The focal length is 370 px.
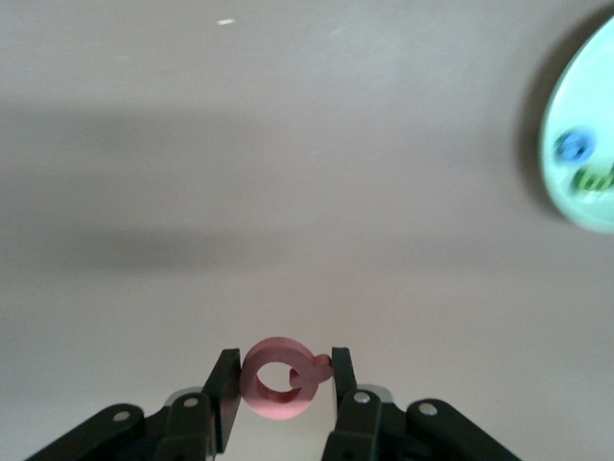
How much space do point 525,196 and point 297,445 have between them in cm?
36.2

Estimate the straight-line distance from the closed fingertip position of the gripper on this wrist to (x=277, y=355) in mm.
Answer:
22

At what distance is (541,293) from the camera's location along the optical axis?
39.0 centimetres

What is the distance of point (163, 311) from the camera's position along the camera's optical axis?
0.344m

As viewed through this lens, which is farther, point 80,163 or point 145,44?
point 80,163

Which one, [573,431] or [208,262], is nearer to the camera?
[208,262]

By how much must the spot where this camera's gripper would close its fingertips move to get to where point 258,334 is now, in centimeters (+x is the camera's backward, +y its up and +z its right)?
(-20.2, -4.1, -3.9)

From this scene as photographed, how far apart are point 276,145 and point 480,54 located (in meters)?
0.180

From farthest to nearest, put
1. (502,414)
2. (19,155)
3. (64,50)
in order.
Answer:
(502,414)
(19,155)
(64,50)

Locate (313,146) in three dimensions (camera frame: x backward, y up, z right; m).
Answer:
(-0.307, 0.071, 0.003)

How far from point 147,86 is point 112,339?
231 mm

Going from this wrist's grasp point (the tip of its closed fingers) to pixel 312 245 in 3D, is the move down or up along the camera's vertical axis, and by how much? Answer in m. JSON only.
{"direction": "up", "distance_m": 0.048}

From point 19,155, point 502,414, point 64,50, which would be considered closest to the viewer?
point 64,50

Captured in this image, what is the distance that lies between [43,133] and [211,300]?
189 millimetres

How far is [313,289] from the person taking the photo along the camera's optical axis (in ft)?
1.164

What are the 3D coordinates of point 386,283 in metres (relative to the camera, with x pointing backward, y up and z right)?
(-0.363, -0.051, 0.075)

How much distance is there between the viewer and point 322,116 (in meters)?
0.300

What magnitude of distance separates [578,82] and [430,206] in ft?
0.520

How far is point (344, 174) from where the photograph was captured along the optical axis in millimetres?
319

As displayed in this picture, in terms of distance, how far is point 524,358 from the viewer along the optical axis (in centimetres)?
42.0

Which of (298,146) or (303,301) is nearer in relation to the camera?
(298,146)

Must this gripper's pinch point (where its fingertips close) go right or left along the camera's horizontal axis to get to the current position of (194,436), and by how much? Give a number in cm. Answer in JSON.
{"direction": "left", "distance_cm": 1.8}

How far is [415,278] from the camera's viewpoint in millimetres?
365

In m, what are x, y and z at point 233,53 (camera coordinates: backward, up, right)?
(-0.275, 0.133, -0.056)

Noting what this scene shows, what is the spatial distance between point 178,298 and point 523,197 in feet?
1.100

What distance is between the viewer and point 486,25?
0.951 ft

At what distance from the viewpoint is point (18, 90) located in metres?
0.267
